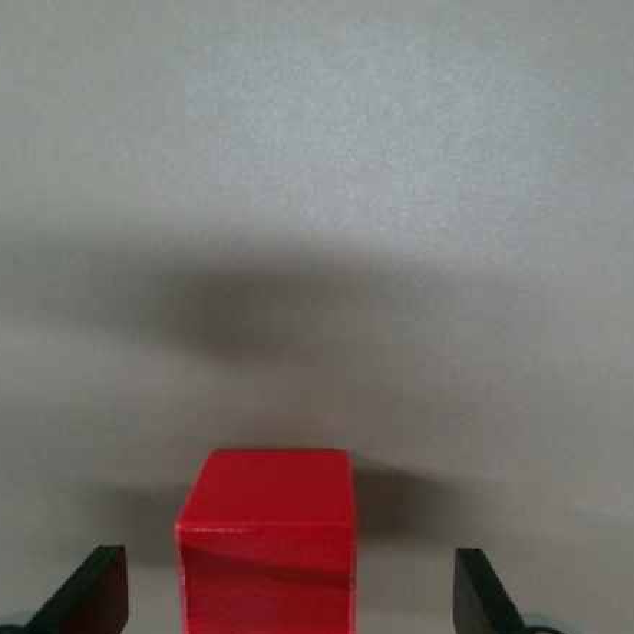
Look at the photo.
How far do I shift left or right to line up with the red cube at x=267, y=561 (cm)? Format: JSON Count right as positive. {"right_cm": -0.5}
